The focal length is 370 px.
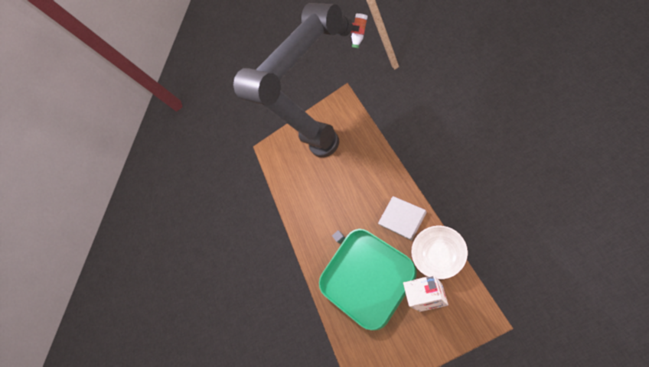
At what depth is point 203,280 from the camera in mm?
2529

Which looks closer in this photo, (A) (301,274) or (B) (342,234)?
(B) (342,234)

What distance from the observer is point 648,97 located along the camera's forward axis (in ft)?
6.09

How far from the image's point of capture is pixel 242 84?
1.21 metres

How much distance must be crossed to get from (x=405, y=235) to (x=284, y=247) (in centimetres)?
118.5

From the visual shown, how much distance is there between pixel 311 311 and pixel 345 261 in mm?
849

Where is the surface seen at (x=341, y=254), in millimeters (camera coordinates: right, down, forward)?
(67, 278, 1442)

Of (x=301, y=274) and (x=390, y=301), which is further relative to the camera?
(x=301, y=274)

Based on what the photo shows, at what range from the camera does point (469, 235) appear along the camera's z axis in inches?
76.62

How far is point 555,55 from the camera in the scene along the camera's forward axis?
7.021 ft

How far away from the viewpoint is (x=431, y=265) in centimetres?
128.8

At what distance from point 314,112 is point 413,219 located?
0.74m

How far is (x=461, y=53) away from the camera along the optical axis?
2.40m

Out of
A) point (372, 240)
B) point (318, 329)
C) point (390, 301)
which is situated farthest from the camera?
point (318, 329)

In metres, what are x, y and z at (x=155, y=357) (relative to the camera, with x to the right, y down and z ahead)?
(-1.111, 1.146, 2.443)

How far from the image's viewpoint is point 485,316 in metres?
1.17

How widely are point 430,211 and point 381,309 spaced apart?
1.295 ft

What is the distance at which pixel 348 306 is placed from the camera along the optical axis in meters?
1.35

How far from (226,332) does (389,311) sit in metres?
1.40

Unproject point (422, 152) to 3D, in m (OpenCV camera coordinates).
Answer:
(0.589, -0.187, 2.242)

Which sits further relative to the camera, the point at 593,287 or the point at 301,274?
the point at 301,274

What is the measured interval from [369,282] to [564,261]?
1.03 meters

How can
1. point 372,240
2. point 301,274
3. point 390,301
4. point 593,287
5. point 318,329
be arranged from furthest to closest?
1. point 301,274
2. point 318,329
3. point 593,287
4. point 372,240
5. point 390,301
